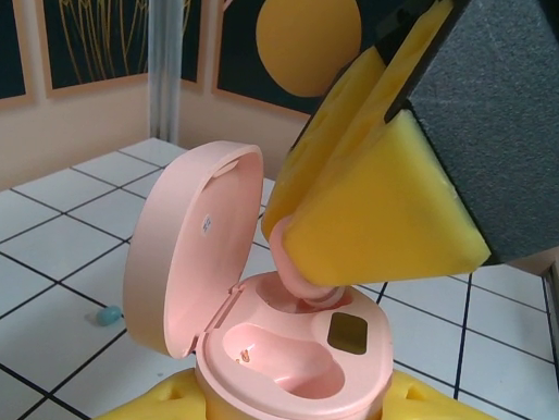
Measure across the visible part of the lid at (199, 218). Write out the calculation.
True size ≈ 4.9 cm
Opposite edges: (155, 350), (225, 141)
Size in pixels = √((225 − 155)² + (350 − 141)²) = 220 px
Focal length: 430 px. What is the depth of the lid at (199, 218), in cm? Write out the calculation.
Depth = focal length × true size ÷ size in pixels = 430 × 4.9 ÷ 220 = 9.6 cm
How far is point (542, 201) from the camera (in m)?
0.080
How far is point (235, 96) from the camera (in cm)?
76.9
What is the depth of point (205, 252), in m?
0.104
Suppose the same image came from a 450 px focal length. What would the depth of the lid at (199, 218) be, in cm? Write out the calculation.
Depth = focal length × true size ÷ size in pixels = 450 × 4.9 ÷ 220 = 10.0 cm
